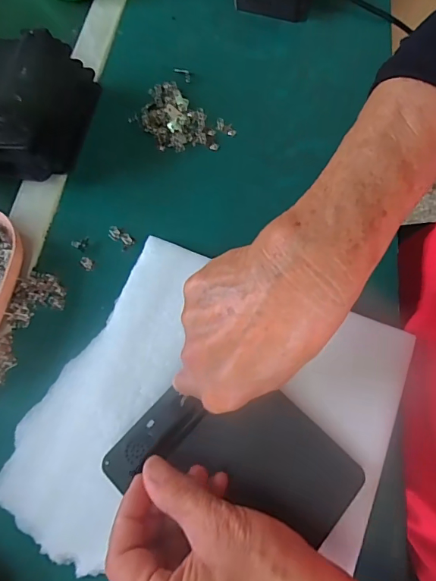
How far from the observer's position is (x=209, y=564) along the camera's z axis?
0.215 meters

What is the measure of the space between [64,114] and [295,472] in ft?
1.141

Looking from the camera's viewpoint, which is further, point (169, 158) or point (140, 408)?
point (169, 158)

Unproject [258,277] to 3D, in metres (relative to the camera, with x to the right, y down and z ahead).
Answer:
(0.021, -0.007, 0.207)

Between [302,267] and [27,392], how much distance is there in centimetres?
25.1

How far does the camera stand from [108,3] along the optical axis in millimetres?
468

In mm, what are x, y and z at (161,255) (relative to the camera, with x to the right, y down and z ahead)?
(-44, -30, 352)

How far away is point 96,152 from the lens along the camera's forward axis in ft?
1.333

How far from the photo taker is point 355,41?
0.421 metres

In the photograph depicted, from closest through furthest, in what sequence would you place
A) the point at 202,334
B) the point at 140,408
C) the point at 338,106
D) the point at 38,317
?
1. the point at 202,334
2. the point at 140,408
3. the point at 38,317
4. the point at 338,106

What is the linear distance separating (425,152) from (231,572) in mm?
224

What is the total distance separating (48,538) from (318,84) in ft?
1.412

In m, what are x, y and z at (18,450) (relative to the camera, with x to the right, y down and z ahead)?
(-0.131, 0.105, 0.317)

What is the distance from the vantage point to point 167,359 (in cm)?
32.5

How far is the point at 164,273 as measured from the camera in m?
0.346

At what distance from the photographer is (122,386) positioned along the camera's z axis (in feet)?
1.059

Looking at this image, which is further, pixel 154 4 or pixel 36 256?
pixel 154 4

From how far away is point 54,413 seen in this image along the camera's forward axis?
322 millimetres

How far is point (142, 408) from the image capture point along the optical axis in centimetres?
31.6

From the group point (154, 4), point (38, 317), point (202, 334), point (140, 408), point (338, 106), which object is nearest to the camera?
point (202, 334)

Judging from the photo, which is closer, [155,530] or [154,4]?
[155,530]

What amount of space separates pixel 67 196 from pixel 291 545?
0.322 meters

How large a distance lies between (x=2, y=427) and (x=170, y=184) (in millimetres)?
230
